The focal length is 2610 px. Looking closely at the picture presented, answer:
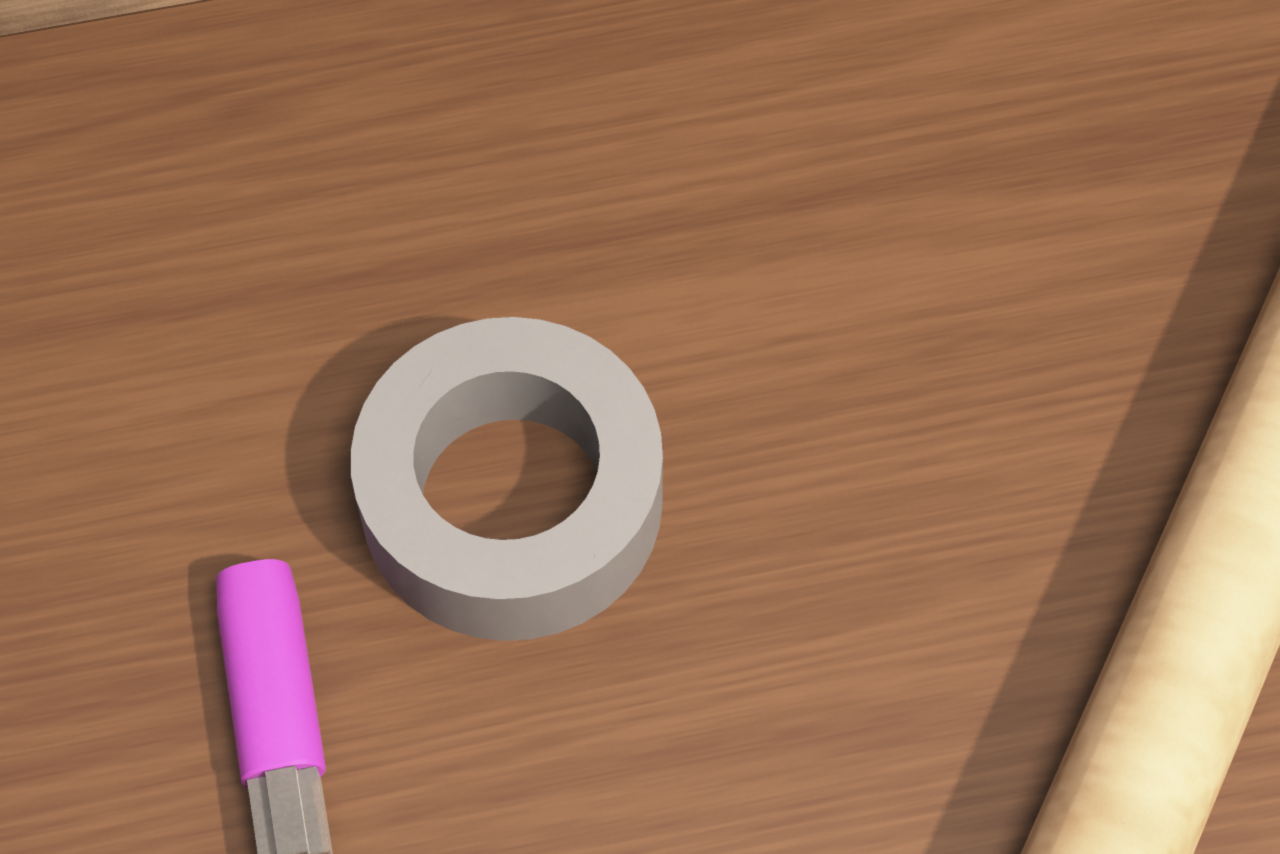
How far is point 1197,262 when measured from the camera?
1.592ft

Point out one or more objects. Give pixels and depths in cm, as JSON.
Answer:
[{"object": "plug", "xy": [273, 707], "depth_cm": 43.5}]

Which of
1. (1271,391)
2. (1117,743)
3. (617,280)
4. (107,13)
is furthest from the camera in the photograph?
(107,13)

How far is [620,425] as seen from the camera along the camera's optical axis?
1.476 ft

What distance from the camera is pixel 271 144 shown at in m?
0.498

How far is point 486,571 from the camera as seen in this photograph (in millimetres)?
438

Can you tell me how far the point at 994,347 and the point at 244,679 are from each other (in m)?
0.148

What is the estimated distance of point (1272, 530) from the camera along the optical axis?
0.434m

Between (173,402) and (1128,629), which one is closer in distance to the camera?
(1128,629)

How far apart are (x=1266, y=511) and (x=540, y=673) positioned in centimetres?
12.6

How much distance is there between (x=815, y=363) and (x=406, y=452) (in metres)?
0.079

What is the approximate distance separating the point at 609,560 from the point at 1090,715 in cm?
8.3

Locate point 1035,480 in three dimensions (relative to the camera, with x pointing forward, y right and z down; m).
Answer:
(0.466, 0.070, 0.010)

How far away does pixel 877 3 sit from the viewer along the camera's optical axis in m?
0.511

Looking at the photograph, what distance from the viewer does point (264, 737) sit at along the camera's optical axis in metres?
0.433

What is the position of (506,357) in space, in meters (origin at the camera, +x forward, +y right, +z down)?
(0.456, -0.023, -0.012)

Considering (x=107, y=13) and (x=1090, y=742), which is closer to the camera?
(x=1090, y=742)

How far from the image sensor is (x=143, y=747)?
0.445 meters
